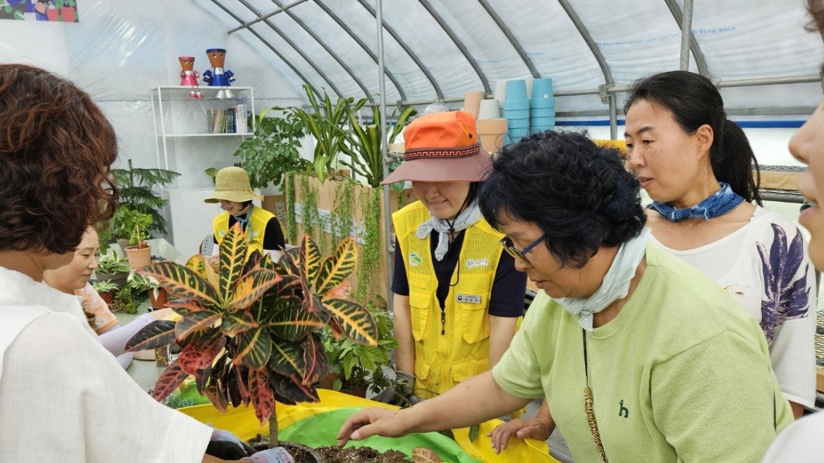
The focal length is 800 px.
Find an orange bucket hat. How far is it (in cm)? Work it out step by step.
Pixel: (442, 151)
Endpoints: (383, 179), (478, 144)
Size in the image = sqrt((478 - 383)^2 + (179 - 144)^2) = 101 px
Actual size: about 27.1 cm
Depth = focal length * actual size / size in the image = 800 * 27.1 / 101 = 214.7 cm
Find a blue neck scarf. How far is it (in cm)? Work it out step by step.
Pixel: (702, 207)
Endpoints: (647, 207), (743, 199)
Size in the image = sqrt((743 - 647)^2 + (207 - 199)^2) = 96 px
Actual size: about 21.3 cm
Depth = focal length * actual size / size in the image = 800 * 21.3 / 96 = 177.5 cm
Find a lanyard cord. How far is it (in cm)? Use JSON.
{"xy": [593, 425], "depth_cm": 130.9}
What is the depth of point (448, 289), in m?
2.211
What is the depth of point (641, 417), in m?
1.224
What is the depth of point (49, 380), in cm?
103.9
